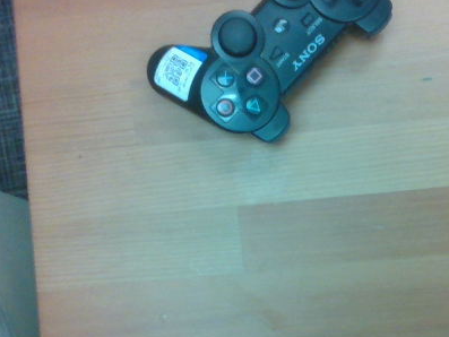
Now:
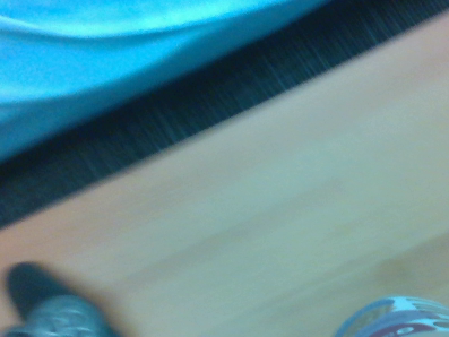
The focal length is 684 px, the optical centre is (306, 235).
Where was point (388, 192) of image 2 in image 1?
out of view
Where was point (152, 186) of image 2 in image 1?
out of view
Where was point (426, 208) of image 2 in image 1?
out of view
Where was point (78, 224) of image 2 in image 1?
out of view
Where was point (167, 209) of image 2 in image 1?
out of view
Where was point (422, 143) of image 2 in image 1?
out of view
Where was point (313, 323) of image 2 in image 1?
out of view
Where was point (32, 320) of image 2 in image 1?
out of view
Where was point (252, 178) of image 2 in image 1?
out of view
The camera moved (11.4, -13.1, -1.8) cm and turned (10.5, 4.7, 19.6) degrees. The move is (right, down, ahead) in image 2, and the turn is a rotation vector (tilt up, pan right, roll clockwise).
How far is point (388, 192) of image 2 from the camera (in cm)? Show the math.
In image 1: out of view, so can't triangulate
Estimated depth ≈ 51.3 cm
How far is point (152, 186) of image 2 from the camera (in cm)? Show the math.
In image 1: out of view, so can't triangulate
Estimated depth ≈ 51.2 cm
